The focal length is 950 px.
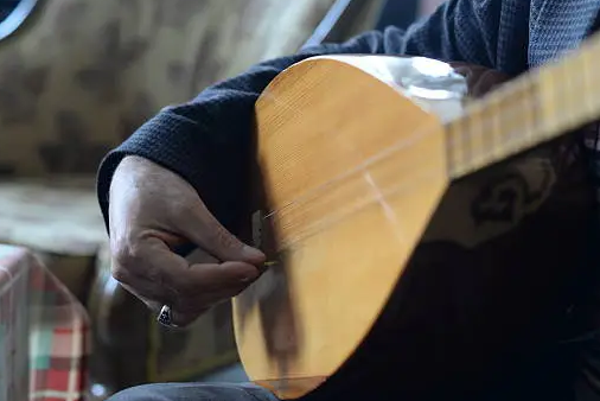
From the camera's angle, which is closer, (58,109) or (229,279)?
(229,279)

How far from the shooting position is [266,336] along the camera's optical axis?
0.81 metres

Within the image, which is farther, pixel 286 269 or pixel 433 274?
pixel 286 269

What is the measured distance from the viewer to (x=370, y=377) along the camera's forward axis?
63 cm

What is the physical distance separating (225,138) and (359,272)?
0.28 metres

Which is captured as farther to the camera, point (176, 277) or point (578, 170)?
point (176, 277)

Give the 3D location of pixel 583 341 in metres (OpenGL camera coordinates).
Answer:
(0.19, -0.09, -0.62)

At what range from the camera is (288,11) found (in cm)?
141

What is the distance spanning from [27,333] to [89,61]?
76 cm

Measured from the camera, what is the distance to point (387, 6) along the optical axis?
210 centimetres

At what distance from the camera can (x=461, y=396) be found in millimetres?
644

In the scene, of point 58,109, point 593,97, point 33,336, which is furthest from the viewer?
point 58,109

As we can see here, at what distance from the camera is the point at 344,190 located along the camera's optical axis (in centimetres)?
65

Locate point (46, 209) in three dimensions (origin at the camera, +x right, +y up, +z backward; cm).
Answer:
(-36, -1, -138)

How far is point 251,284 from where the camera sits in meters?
0.83

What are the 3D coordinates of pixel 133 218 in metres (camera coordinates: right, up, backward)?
(-0.13, -0.01, -0.77)

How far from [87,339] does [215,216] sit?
26cm

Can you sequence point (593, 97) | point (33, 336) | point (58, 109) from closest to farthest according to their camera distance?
point (593, 97), point (33, 336), point (58, 109)

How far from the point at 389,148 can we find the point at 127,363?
2.20 feet

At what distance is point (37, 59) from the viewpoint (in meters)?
1.61

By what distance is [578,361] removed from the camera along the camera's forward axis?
0.63 m

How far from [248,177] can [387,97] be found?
293 millimetres

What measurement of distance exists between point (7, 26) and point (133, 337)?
0.73 meters
